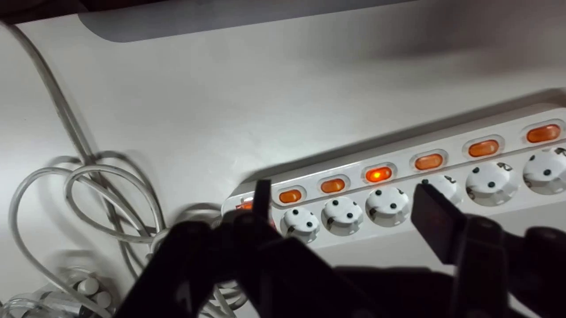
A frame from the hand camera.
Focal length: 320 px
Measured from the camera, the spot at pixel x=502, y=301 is 3 inches away.
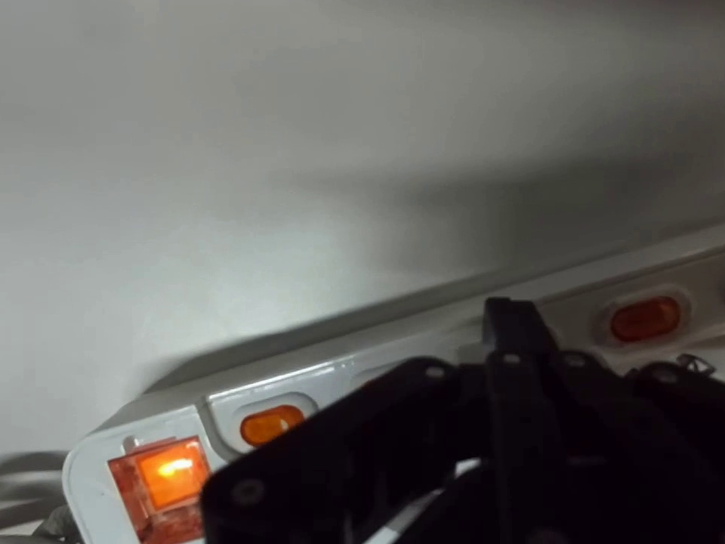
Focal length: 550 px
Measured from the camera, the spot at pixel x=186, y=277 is 8 inches away.
